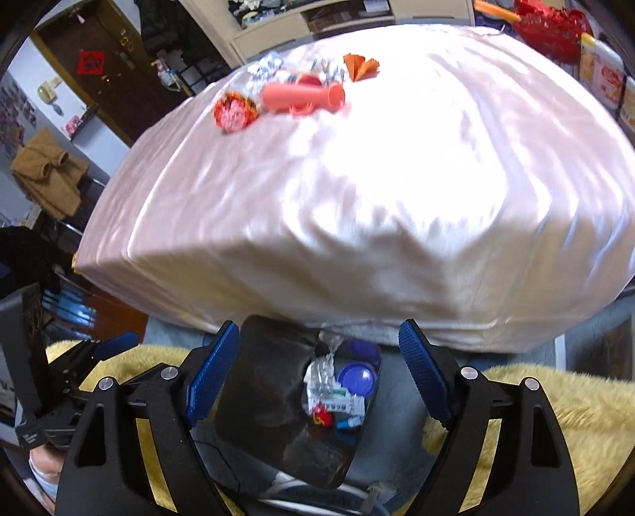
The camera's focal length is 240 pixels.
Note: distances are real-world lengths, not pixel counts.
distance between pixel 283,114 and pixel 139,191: 271 mm
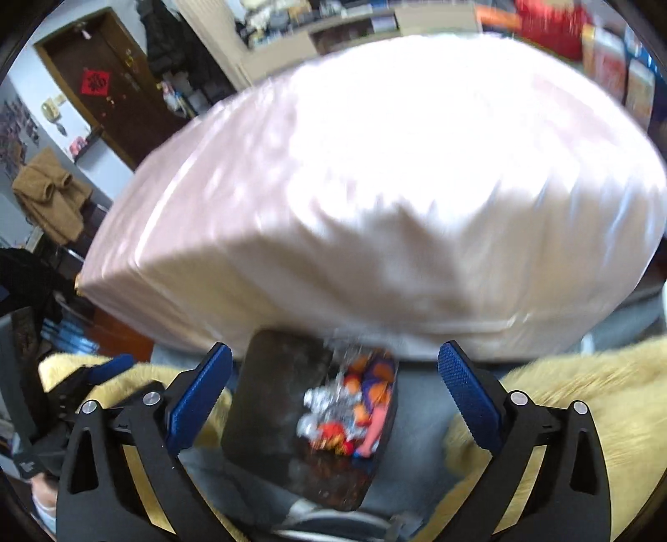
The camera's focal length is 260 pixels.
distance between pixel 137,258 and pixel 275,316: 192 mm
